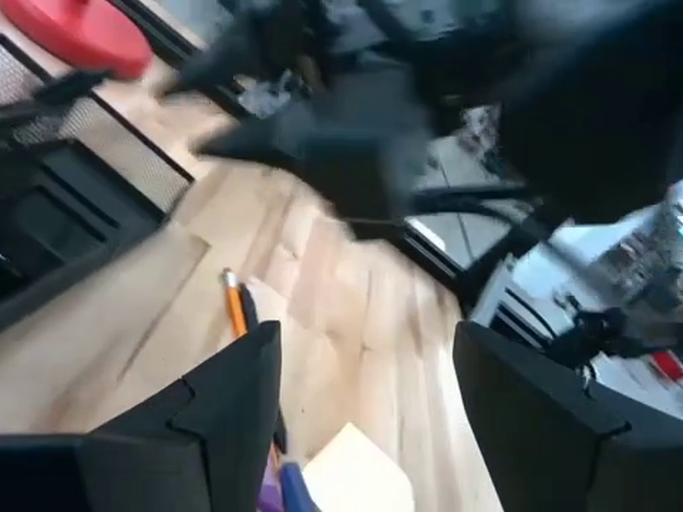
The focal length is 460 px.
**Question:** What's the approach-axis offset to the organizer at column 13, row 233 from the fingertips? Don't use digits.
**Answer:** Eighteen centimetres.

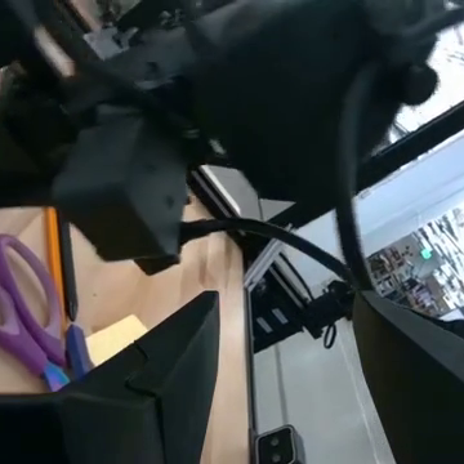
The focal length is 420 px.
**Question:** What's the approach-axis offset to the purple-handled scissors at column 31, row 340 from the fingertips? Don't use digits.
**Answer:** Fourteen centimetres.

